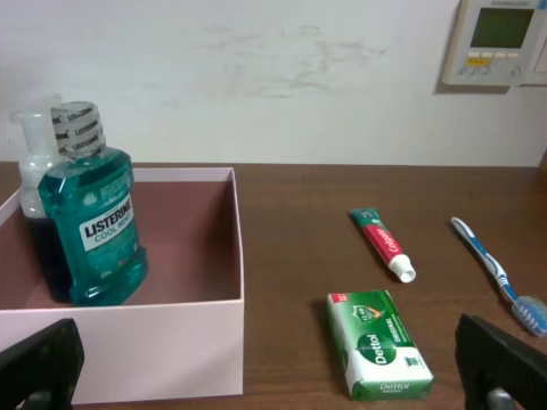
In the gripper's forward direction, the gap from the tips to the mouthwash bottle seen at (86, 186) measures 6.7 inches.
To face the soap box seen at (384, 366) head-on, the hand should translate 3.4 inches right and 5.4 inches down.
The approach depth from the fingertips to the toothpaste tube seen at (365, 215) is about 13.6 inches.
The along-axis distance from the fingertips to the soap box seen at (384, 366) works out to 4.5 inches.
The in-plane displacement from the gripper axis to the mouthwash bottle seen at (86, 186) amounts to 4.9 inches left and 1.0 inches down.
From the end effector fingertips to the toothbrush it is 13.4 inches.
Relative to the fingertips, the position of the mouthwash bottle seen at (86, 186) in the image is higher.
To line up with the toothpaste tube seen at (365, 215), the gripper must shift right.
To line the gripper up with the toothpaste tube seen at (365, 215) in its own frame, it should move 5.2 inches right and 5.3 inches down.
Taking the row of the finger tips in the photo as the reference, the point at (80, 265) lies above it.
